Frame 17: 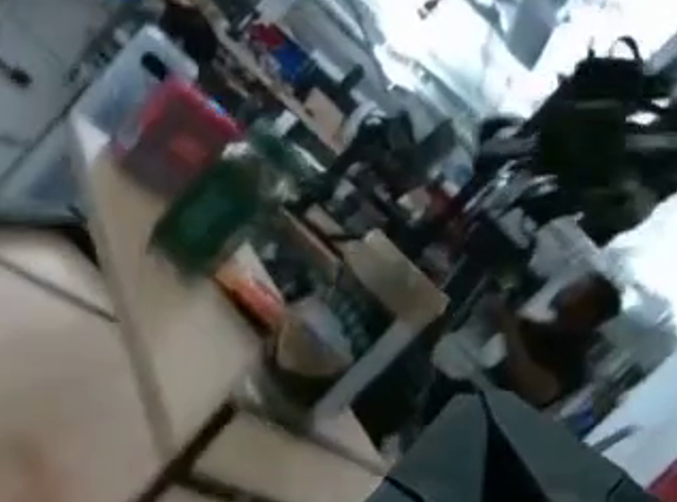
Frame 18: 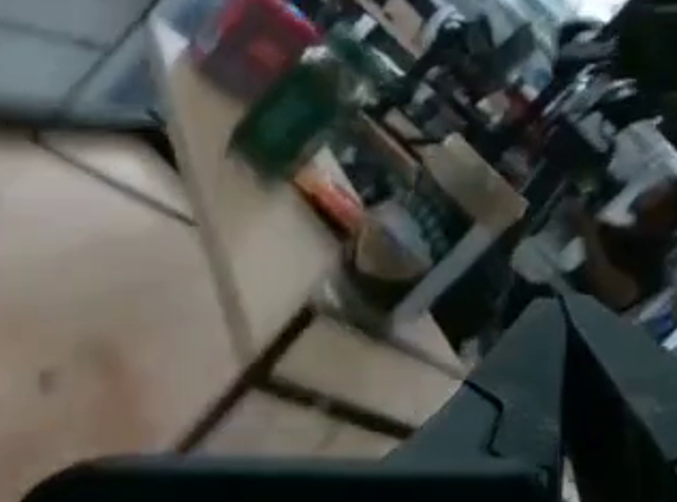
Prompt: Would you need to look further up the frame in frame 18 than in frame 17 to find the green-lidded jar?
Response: yes

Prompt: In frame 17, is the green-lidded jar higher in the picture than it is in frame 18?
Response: no

